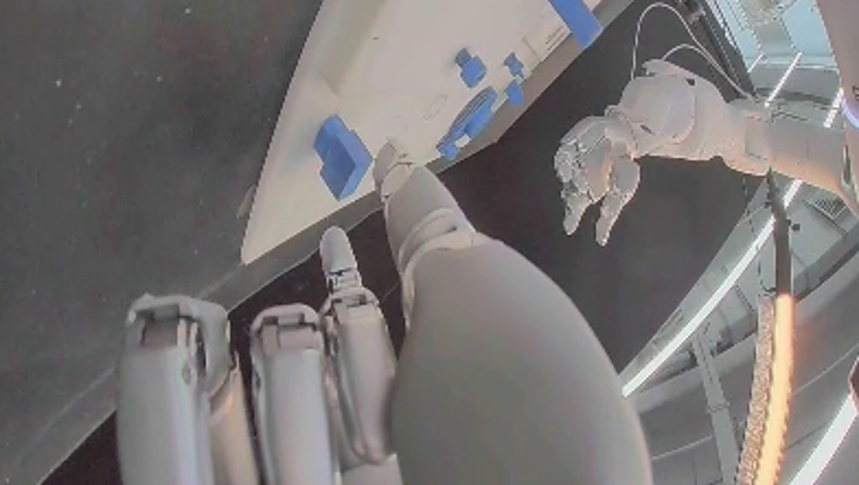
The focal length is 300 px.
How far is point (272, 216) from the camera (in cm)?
15.7
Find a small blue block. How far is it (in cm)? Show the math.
Position in the image: (342, 154)
Edges: (320, 176), (359, 137)
Size in the image = √((359 - 320)² + (176 - 137)²) = 55 px
True size ≈ 2.3 cm
Distance = focal length × true size / size in the image = 300 × 2.3 / 55 = 12.5 cm
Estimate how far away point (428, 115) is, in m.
0.223
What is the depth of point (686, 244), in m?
1.078
